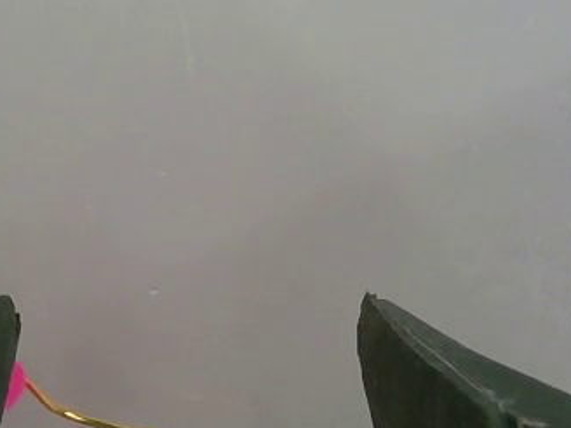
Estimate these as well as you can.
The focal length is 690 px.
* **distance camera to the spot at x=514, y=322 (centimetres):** 49.0
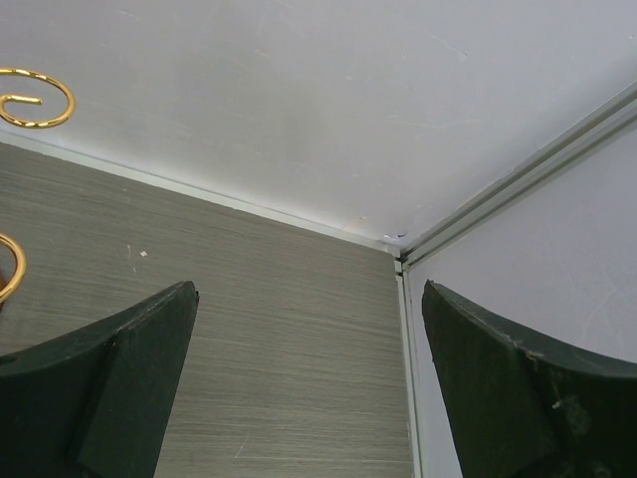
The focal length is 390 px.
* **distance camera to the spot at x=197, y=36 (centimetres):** 38.9
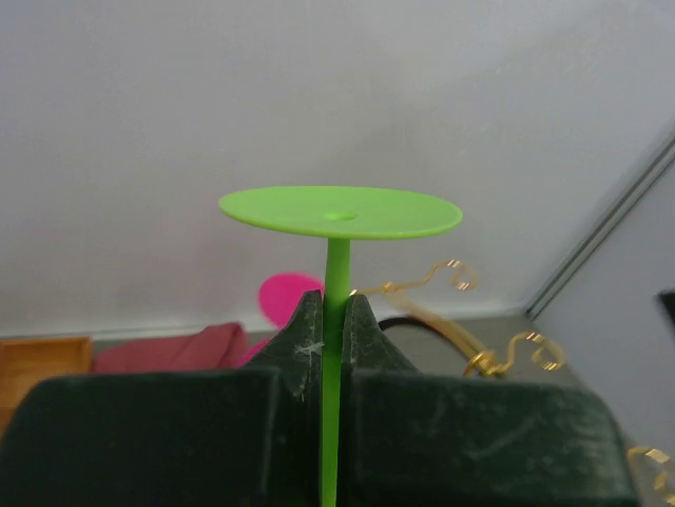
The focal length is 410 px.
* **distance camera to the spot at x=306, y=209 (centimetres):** 12.8
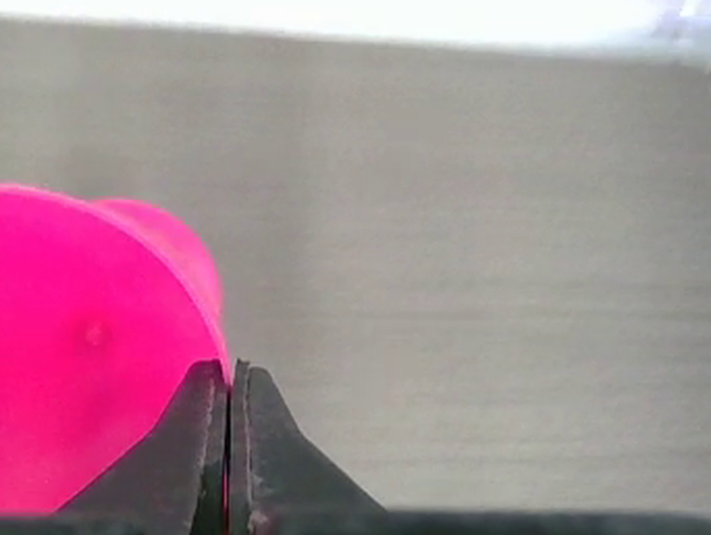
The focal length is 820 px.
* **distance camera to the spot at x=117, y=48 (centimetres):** 41.9
